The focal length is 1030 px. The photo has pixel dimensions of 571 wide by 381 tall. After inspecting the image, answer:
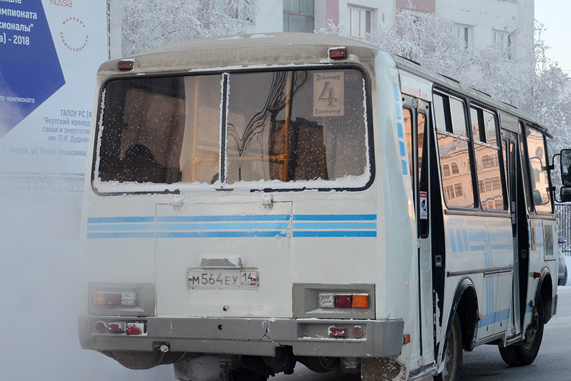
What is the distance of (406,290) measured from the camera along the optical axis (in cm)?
718

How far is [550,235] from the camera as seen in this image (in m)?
12.2

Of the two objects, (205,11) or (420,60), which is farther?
(420,60)

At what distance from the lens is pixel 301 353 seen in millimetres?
6994

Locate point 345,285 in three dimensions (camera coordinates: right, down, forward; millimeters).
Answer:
(407, 651, 6990)

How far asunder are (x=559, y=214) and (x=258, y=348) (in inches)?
965

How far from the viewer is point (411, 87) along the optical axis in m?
7.76

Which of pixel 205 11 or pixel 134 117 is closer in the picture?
pixel 134 117

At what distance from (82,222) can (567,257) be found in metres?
24.4

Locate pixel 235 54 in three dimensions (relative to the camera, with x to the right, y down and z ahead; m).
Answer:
(-0.36, -0.98, 7.49)

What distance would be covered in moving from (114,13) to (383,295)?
10178mm

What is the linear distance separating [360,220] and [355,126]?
2.20ft

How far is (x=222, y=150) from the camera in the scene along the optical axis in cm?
743

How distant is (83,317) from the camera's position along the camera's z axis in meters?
7.58

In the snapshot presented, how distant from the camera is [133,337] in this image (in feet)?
24.3

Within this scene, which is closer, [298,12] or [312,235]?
[312,235]

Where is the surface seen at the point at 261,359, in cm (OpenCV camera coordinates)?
(-19, 131, 793)

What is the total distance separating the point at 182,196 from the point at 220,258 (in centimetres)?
55

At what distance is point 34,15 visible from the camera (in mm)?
14710

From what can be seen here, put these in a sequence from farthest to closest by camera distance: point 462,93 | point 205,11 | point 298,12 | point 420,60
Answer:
point 298,12 > point 420,60 > point 205,11 > point 462,93

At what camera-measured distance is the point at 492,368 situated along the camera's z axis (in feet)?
37.7

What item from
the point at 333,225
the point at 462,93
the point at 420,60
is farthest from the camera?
the point at 420,60

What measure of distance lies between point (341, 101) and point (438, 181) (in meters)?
1.36
